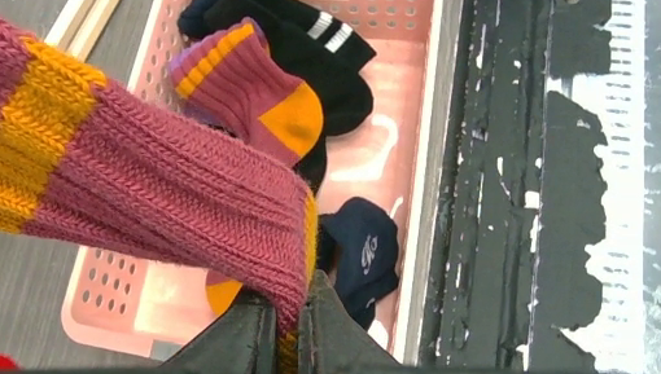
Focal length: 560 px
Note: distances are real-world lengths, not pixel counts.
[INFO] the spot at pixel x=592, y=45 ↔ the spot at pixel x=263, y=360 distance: 17.4 in
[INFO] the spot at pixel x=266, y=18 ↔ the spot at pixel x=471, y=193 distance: 7.7 in
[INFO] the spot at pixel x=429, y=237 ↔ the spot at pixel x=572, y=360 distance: 4.8 in
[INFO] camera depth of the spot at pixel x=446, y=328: 15.1 in
